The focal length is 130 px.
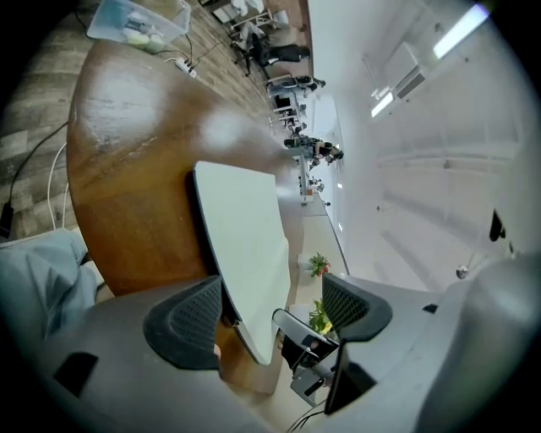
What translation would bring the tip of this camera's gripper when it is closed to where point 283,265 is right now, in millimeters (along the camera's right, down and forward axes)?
(16, 63, 158)

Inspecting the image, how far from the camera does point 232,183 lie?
0.122m

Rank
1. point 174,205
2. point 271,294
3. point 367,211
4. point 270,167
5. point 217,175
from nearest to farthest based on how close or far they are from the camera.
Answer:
point 174,205 < point 217,175 < point 271,294 < point 270,167 < point 367,211

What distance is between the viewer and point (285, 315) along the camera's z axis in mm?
170

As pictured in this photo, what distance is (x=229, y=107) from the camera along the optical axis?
0.121 meters

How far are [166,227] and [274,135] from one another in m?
3.638

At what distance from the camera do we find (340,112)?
136.00 inches

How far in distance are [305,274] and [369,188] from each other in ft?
15.845

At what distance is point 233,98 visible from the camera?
1.320 m

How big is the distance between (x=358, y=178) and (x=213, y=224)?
16.809 ft

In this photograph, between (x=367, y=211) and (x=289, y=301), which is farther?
(x=367, y=211)

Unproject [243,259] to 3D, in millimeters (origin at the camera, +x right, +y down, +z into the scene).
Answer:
(-30, 49, 126)

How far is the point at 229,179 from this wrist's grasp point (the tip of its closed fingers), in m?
0.099

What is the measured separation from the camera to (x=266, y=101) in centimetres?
261.8

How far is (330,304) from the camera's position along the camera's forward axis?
2.70 inches

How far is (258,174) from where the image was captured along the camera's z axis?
18.6cm

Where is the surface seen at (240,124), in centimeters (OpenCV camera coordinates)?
(-4.2, -11.7, 14.6)

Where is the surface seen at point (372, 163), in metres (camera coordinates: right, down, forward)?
(3.500, -1.728, 3.616)

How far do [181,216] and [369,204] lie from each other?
537.8cm

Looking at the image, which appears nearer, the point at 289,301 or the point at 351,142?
the point at 289,301

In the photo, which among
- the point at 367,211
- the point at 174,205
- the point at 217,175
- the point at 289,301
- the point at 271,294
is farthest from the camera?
the point at 367,211

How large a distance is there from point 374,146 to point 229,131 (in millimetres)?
5314

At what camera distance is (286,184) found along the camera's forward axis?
1.432ft

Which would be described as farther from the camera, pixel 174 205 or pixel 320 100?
pixel 320 100

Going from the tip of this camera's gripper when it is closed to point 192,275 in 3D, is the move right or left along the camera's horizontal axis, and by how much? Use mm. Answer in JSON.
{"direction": "left", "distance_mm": 60}

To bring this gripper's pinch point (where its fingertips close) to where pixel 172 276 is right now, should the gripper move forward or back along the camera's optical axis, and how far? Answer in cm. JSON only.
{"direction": "back", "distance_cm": 5.3}

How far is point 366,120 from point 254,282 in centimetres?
551.5
